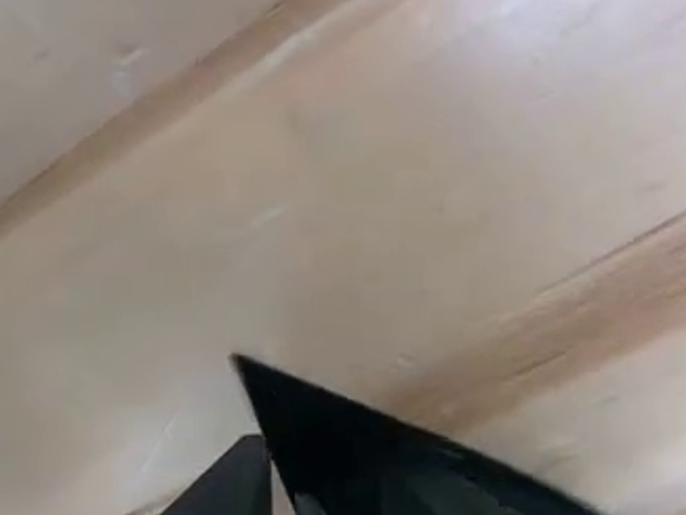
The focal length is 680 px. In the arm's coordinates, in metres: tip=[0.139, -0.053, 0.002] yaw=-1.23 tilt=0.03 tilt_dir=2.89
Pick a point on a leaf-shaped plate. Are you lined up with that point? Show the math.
Leaf-shaped plate: at (323, 436)
Spot straight below the gripper: (330, 460)
Offset right in the picture ~ -0.001 m
Offset up in the picture ~ 0.003 m
Picture right, in the arm's axes = (cos(yaw), sin(yaw)) = (cos(-1.23), sin(-1.23)) = (0.334, -0.942)
Picture up, in the arm's axes = (-sin(yaw), cos(yaw)) = (0.942, 0.334)
Move = offset right * picture right + offset up * picture up = -0.001 * (0.334, -0.942) + 0.003 * (0.942, 0.334) = (0.002, 0.002) m
Target = tip + move = (0.139, -0.053) + (0.002, 0.002) = (0.141, -0.051) m
Distance to move = sqrt(0.002**2 + 0.002**2) = 0.003 m
Lined up (within 0.02 m)? 0.003 < 0.02, so yes
